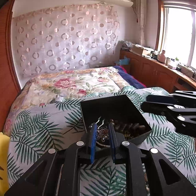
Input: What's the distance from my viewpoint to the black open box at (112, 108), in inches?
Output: 9.9in
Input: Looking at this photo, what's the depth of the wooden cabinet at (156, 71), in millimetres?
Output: 1253mm
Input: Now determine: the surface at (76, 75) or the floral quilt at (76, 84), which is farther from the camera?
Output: the surface at (76, 75)
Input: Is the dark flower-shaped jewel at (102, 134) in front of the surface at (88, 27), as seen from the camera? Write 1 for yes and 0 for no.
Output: 1
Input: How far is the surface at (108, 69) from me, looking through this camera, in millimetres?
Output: 1371mm
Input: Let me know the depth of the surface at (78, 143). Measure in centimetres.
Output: 7.6cm
